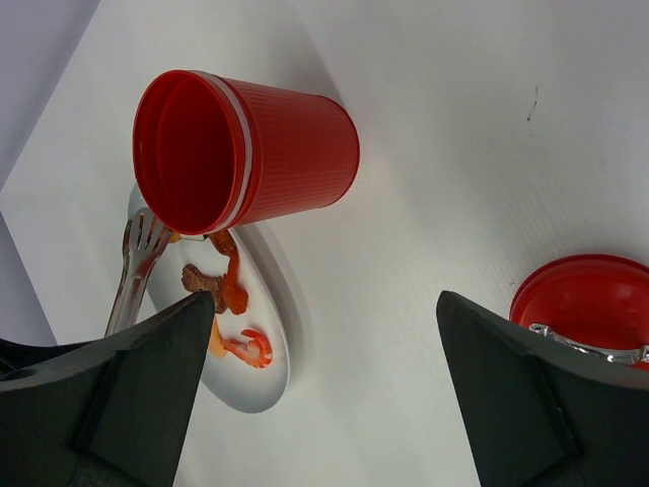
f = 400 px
| camera-nearest of the point at <373, 456> and the point at <567, 166> | point at <567, 166> |
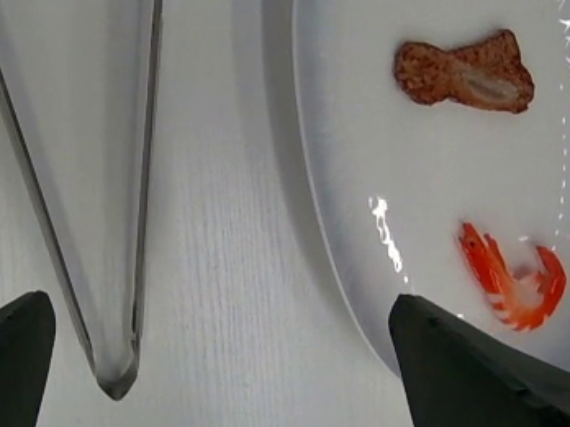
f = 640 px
| camera-nearest of the point at <45, 5> and the point at <434, 300> | point at <45, 5> |
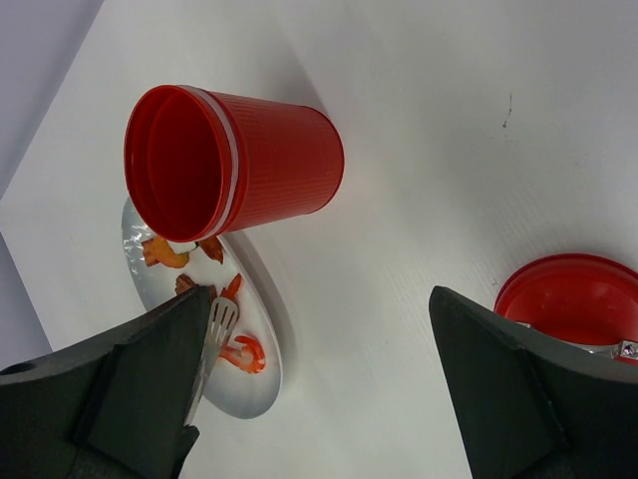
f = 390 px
| camera-nearest of the point at <394, 48> and the point at <193, 63> | point at <394, 48> |
